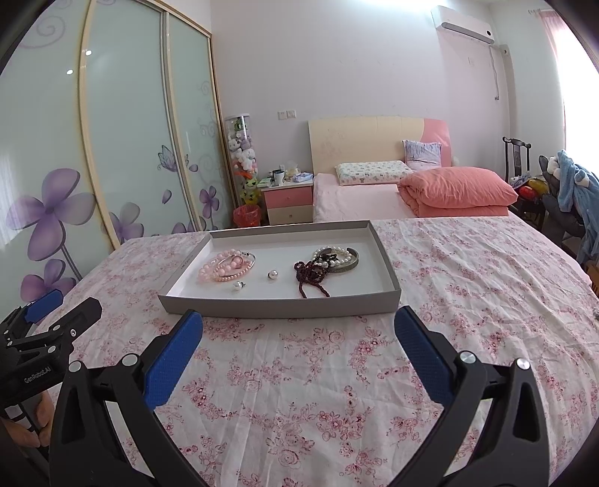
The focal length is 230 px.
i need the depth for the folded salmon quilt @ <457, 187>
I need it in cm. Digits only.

100.4

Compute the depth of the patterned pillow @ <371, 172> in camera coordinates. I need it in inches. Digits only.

69.9

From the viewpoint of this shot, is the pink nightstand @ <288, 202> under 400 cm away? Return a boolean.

True

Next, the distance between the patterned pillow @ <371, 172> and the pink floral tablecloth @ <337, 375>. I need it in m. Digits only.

1.816

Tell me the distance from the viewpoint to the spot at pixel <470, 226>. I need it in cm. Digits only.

42.1

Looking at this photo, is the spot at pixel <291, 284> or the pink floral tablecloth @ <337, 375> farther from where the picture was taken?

spot at pixel <291, 284>

